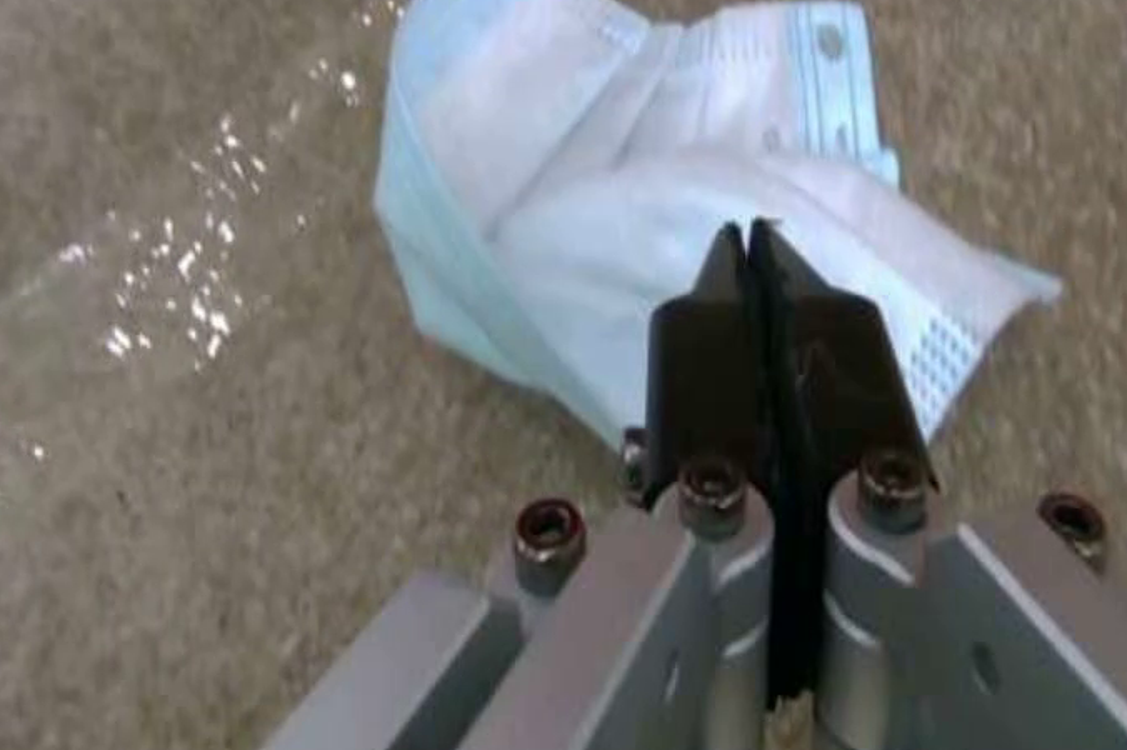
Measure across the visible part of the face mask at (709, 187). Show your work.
Actual span: about 9.1 cm
Edge pixels: (577, 413), (820, 1)
Span in the image = sqrt((820 - 577)^2 + (413 - 1)^2) = 478 px
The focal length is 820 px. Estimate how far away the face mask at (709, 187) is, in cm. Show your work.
Distance from the camera = focal length * actual span / span in the image = 820 * 9.1 / 478 = 15.6 cm
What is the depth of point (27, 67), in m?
0.195
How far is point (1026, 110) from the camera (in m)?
0.188
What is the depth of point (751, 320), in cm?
11.8
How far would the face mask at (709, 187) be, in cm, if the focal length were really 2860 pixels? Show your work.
Distance from the camera = focal length * actual span / span in the image = 2860 * 9.1 / 478 = 54.4 cm
